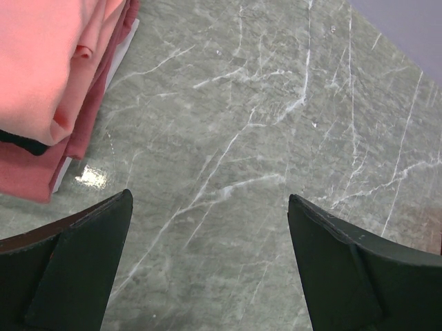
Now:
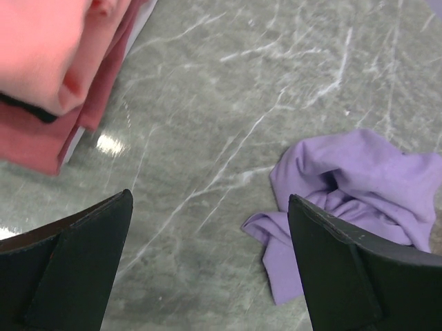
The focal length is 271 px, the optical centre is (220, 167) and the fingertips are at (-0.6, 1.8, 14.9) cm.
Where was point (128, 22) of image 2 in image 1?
[106, 61]
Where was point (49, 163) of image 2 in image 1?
[41, 191]
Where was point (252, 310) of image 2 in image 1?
[245, 319]
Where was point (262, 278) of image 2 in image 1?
[252, 287]
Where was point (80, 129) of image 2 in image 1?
[68, 159]
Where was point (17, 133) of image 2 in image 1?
[10, 166]
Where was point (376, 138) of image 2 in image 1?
[344, 145]
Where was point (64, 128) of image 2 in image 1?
[53, 158]
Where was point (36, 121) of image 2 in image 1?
[27, 154]
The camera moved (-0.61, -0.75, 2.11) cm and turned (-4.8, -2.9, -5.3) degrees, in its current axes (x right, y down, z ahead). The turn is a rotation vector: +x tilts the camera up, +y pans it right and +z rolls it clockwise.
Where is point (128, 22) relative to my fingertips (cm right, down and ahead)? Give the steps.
Match in image 1: (106, 61)
Lens distortion: small
Without the rotation = (106, 61) rotated by (4.8, 2.9, 5.3) degrees = (129, 26)
Disparity in y = 26 - 22 = 4 px, too small to triangulate
Depth: about 20.7 cm
Right of the camera = (x - centre x) * depth / focal length = (128 - 220) * 20.7 / 271 = -7.0 cm
Down from the camera = (y - centre y) * depth / focal length = (22 - 167) * 20.7 / 271 = -11.1 cm
Offset = (right, down, depth) - fingertips = (-7.0, -11.1, 20.7) - (-0.6, 1.8, 14.9) = (-6.4, -12.9, 5.8) cm
Between the fingers? no
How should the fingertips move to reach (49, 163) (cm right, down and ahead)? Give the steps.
Match in image 1: (41, 191)
Lens distortion: small
Without the rotation = (41, 191) rotated by (4.8, 2.9, 5.3) degrees = (60, 152)
Disparity in x = 60 - 49 = 11 px
Pixels from centre = 60 - 220 = -160 px
Depth = (focal length * move right - pixels from centre * move ahead) / disparity = (271 * (-0.61) - (-160) * 2.11) / 11 = (-165.31 - (-337.6)) / 11 = 172.29 / 11 = 15.7 cm
Right of the camera = (x - centre x) * depth / focal length = (49 - 220) * 15.7 / 271 = -9.9 cm
Down from the camera = (y - centre y) * depth / focal length = (163 - 167) * 15.7 / 271 = -0.2 cm
Offset = (right, down, depth) - fingertips = (-9.9, -0.2, 15.7) - (-0.6, 1.8, 14.9) = (-9.3, -2.0, 0.8) cm
Between the fingers? no
